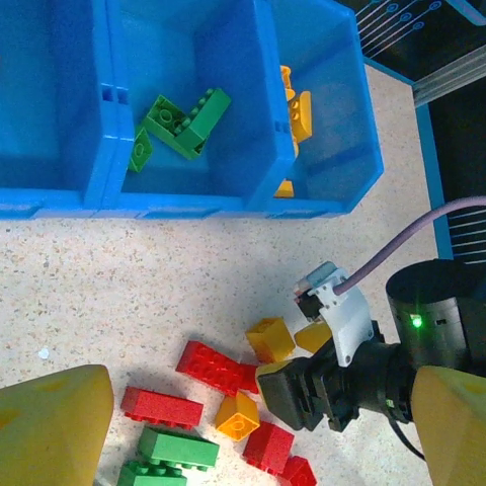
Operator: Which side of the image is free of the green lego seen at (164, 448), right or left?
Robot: Right.
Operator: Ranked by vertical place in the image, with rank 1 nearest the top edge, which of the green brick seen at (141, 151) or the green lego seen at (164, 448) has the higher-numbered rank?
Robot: The green lego.
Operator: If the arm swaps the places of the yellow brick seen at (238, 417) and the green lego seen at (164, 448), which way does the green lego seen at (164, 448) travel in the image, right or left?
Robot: Right.
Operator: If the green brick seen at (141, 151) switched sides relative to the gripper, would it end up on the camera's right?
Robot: Yes.
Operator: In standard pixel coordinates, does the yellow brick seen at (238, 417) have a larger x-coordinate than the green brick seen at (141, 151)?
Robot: Yes.
